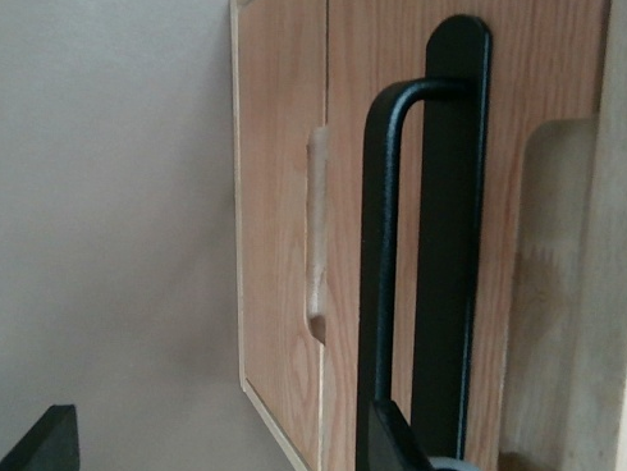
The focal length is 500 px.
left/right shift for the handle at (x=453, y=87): right 3in
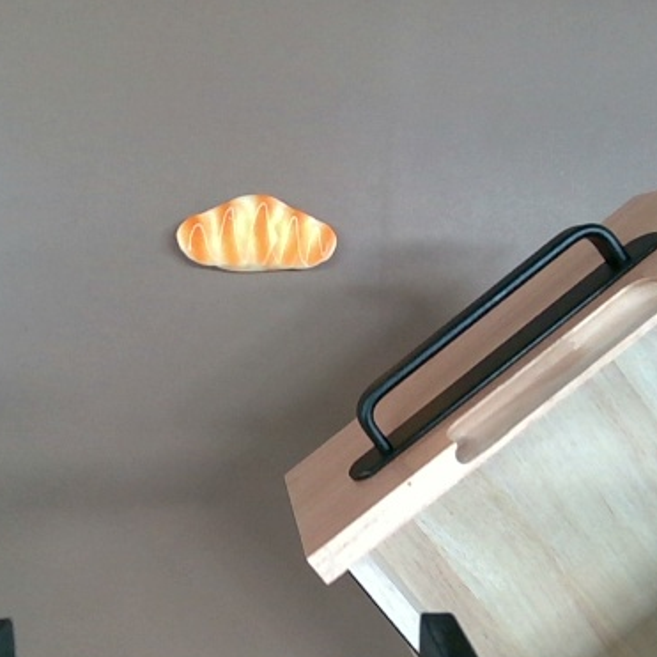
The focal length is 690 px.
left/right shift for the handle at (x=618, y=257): right 8in
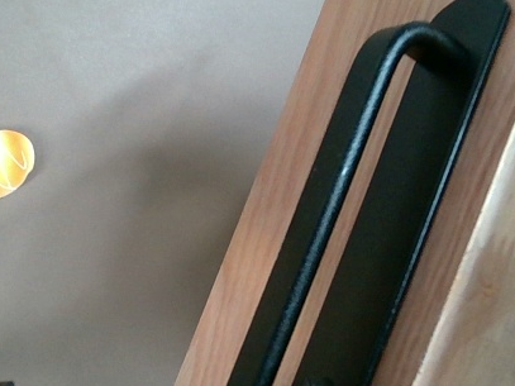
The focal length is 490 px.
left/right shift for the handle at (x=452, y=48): right 4in
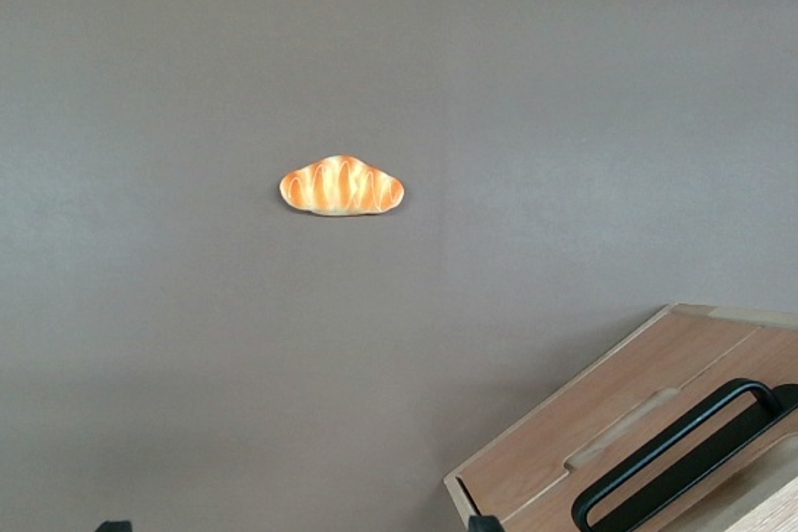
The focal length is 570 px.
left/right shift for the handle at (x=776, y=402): right 12in
